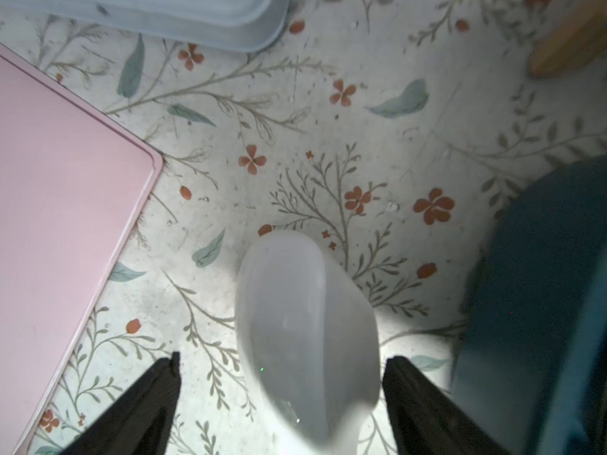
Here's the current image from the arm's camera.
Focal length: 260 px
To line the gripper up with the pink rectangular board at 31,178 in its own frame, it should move 0.15m left and 0.04m up.
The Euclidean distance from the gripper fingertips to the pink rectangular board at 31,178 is 0.18m.
